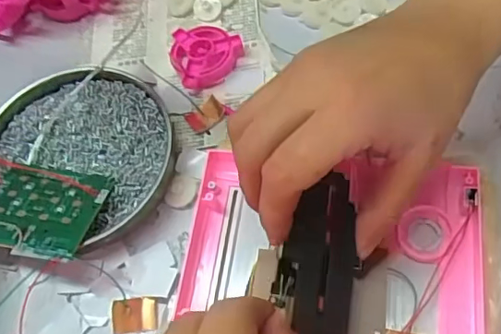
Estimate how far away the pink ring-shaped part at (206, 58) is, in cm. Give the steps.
Endpoints: (168, 54), (244, 54)
Physical size ≈ 5.7 cm
Apparent size = 244 - 168 = 76 px
Focal length ≈ 530 px
Distance = focal length * physical size / apparent size = 530 * 5.7 / 76 = 39.8 cm
